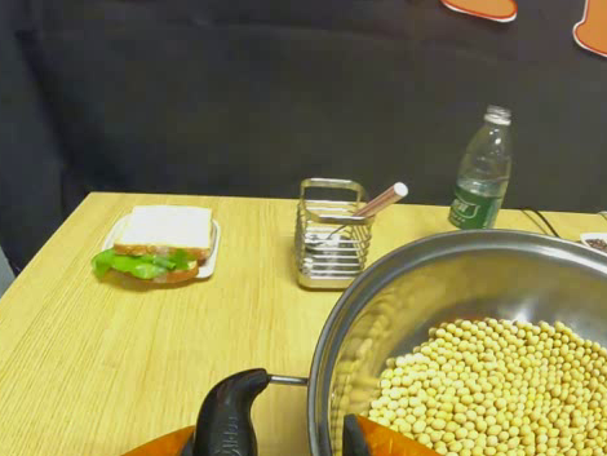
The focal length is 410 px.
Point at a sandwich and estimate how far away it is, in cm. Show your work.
Location: (163, 243)
Endpoints: (113, 244), (212, 244)
Size in pixels = 212 - 113 = 99 px
Actual size ≈ 10.9 cm
Distance = focal length · actual size / size in pixels = 410 · 10.9 / 99 = 45.1 cm
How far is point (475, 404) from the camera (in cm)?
19.0
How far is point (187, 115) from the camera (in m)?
0.678
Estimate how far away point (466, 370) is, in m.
0.213
